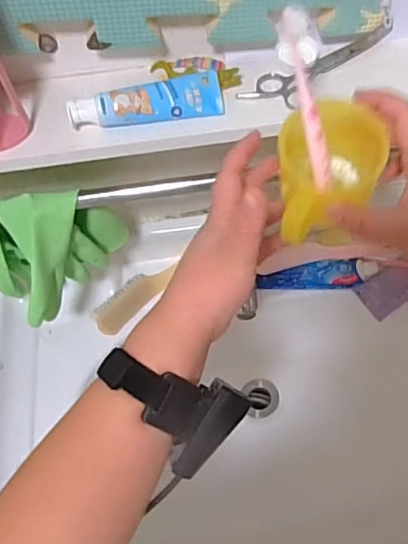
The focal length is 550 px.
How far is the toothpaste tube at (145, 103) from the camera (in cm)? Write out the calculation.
Opposite edges: (66, 112), (222, 91)
Actual size ~ 13.7 cm
Size in pixels = sqrt((222 - 66)**2 + (112 - 91)**2) = 157 px
Distance from the camera = focal length * actual size / size in pixels = 550 * 13.7 / 157 = 48.0 cm
